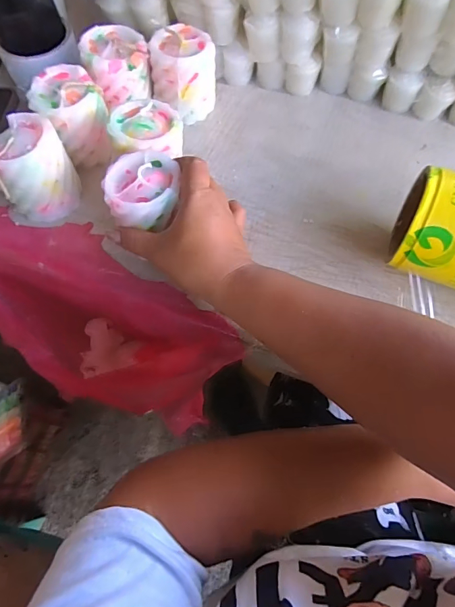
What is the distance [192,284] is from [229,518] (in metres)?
0.164

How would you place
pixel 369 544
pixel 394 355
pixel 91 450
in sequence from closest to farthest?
1. pixel 394 355
2. pixel 369 544
3. pixel 91 450

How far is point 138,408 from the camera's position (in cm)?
44.8

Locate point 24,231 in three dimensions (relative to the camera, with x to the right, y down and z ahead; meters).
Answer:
(-0.200, -0.071, 0.389)

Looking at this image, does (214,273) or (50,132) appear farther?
(50,132)

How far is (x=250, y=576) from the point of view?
24.2 cm

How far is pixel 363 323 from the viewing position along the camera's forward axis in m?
0.242

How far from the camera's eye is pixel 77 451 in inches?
39.68

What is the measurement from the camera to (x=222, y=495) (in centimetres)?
26.5

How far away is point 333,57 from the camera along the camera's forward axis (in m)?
0.426

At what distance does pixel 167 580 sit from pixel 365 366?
169 millimetres

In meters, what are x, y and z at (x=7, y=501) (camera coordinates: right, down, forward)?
(-0.462, 0.416, 0.826)

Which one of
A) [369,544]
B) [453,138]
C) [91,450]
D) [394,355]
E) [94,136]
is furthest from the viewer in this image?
[91,450]

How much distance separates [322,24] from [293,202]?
0.585 feet

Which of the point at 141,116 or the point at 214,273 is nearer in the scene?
the point at 214,273

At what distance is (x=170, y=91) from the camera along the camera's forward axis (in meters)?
0.422

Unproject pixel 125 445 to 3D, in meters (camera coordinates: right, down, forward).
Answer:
(-0.266, 0.370, 1.024)

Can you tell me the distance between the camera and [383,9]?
36.2 cm

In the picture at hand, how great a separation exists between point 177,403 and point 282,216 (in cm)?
23.1

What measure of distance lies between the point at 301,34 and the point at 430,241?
10.29 inches

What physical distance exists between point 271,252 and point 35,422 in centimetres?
81.2

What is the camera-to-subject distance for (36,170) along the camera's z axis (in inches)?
13.68
